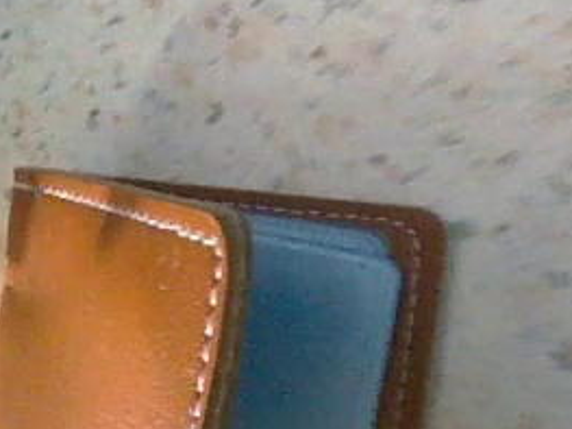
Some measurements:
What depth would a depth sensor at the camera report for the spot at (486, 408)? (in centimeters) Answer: 13.4
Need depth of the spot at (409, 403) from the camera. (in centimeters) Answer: 13.4
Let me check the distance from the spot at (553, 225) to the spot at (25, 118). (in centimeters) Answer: 9.6
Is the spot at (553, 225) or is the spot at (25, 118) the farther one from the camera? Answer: spot at (25, 118)
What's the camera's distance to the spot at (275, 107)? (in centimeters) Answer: 14.7
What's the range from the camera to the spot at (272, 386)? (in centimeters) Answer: 13.4
